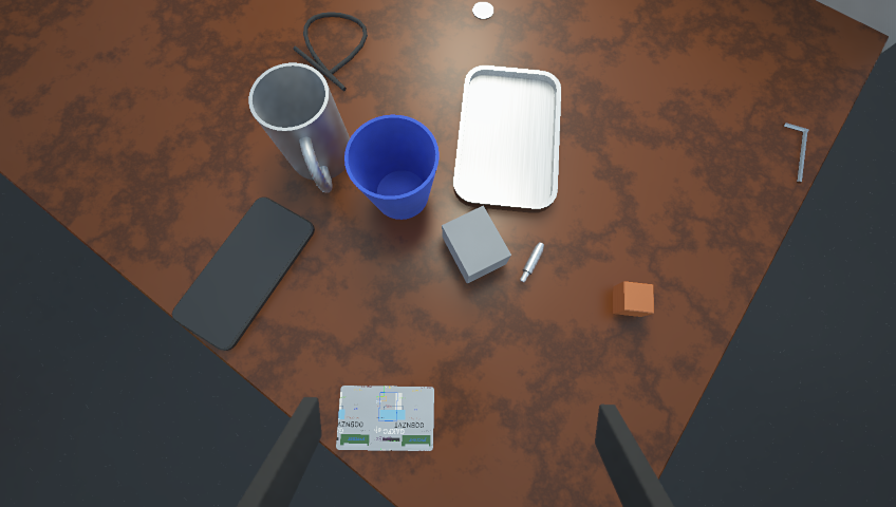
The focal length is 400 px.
Should you shift left or right to be lined up with the cup @ (x=393, y=164)? left
Work out how the tool tip must move in its own frame to touch the tray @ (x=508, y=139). right by 5.2 centimeters, up by 7.5 centimeters and forward by 36.2 centimeters
What distance lies between the block @ (x=476, y=244) and the tips of the gripper? 26.7 centimeters
Robot, how far forward along the tool axis is the mug @ (x=297, y=105) from your fingertips? 32.8 centimeters
Should the hand be moved left or right to match up with the phone? left
My fingers vs the plug: how far apart, left to right? right by 7.1 centimeters
from the fingertips, is the block @ (x=633, y=299) under 20 centimeters away
Return a boolean. false
Determine if the end effector, advanced 50 centimeters along its pointing direction, would still be short of the plug. Return a boolean. false
